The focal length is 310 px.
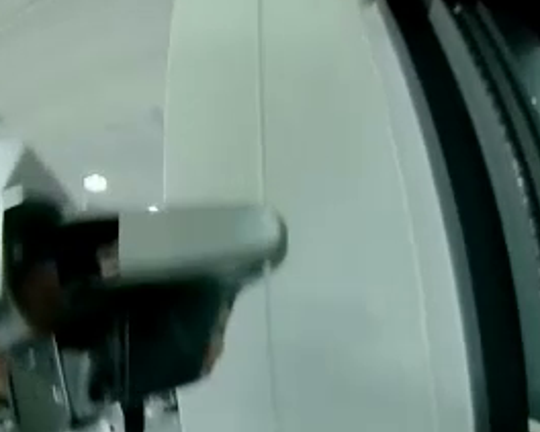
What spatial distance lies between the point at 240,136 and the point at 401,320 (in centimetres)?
21.8

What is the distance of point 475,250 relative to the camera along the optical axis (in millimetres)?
215

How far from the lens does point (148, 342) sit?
153 millimetres

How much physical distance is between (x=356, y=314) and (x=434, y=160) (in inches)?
5.95

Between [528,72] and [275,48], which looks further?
[275,48]

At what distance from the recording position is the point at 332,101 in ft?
0.97

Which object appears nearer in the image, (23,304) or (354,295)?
(23,304)

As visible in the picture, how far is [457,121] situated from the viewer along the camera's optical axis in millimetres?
252

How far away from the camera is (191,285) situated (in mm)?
158

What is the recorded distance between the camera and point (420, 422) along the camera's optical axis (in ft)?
0.60

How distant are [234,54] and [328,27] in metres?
0.10

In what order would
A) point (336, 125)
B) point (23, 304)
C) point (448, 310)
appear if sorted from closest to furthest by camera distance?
point (23, 304) → point (448, 310) → point (336, 125)

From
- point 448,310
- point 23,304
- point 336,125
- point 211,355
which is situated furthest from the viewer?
point 336,125

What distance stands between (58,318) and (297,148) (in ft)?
0.74

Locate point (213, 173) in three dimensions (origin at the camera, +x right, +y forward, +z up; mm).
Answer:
(-51, 291, 40)

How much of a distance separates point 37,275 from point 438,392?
0.886 feet

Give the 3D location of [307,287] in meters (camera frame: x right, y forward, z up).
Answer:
(0.030, 0.240, -0.056)

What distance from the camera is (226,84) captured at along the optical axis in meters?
0.32

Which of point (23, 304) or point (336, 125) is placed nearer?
point (23, 304)

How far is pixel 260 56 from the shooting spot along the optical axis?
33.0 cm

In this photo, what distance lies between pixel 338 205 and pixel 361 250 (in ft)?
0.14

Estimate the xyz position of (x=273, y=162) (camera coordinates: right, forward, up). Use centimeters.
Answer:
(0.2, 28.3, 4.8)

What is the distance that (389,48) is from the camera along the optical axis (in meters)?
0.31
